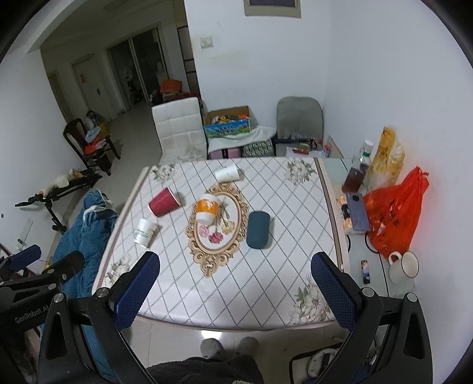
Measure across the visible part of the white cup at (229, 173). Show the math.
True span ~ 9.6 cm
Edges: (216, 179), (238, 171)
Span in pixels = sqrt((238 - 216)**2 + (179 - 171)**2) = 23 px
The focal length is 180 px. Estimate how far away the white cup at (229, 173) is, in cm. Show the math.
Distance = focal length * true span / span in pixels = 180 * 9.6 / 23 = 75.1 cm
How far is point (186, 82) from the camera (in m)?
3.405
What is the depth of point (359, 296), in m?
0.061
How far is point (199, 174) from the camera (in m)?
0.802
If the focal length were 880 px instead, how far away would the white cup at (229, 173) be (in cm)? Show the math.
Distance = focal length * true span / span in pixels = 880 * 9.6 / 23 = 367.3 cm
